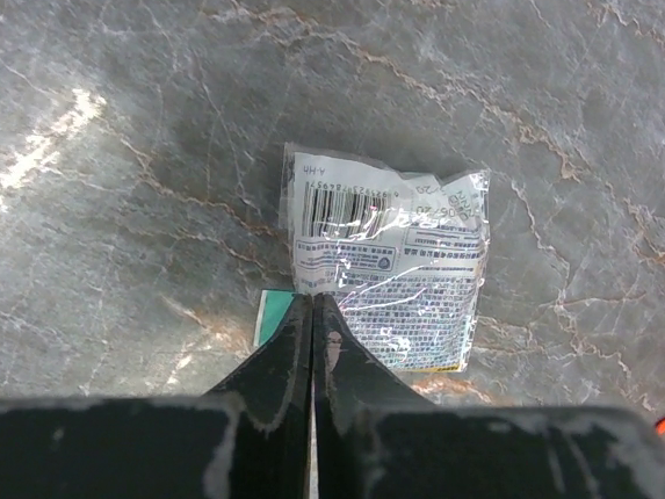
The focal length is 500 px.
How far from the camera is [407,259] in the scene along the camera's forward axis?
0.159 metres

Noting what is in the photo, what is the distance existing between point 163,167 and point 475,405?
0.149m

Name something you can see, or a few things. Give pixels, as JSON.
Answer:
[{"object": "clear barcoded packet", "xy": [395, 261]}]

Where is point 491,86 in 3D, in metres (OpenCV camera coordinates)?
(0.051, -0.052, 0.161)

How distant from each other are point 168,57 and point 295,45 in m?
0.034

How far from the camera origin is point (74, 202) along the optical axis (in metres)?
0.132

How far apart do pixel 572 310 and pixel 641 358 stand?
2.09 inches

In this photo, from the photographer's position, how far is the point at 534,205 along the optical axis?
0.595 ft

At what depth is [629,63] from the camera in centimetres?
17.6

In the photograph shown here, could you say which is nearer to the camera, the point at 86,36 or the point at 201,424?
the point at 201,424

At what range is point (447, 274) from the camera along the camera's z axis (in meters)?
0.166

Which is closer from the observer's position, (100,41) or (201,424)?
(201,424)

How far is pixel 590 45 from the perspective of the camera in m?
0.168

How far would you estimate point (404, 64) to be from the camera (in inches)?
5.89

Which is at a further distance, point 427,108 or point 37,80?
point 427,108

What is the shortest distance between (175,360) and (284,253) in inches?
1.87

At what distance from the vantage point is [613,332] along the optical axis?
21.5cm

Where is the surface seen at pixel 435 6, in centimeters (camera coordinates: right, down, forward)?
(3.0, -7.2, 14.7)
